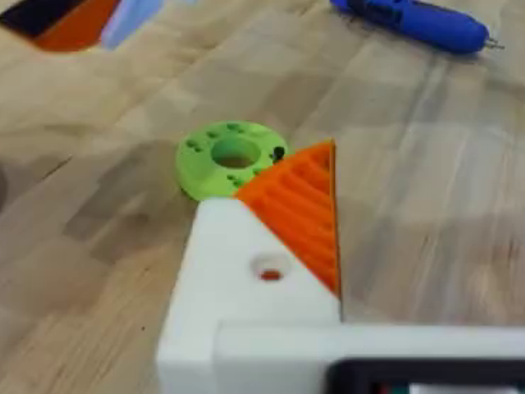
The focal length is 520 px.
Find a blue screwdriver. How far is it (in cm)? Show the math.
Position in the image: (447, 29)
Endpoints: (409, 35), (421, 2)
Span in pixels = √((421 − 409)² + (35 − 2)²) = 35 px
True span ≈ 4.2 cm
Distance from the camera = focal length × true span / span in pixels = 520 × 4.2 / 35 = 62.4 cm
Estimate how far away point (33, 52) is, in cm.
50.8
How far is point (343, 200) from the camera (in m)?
0.406
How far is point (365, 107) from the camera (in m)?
0.514
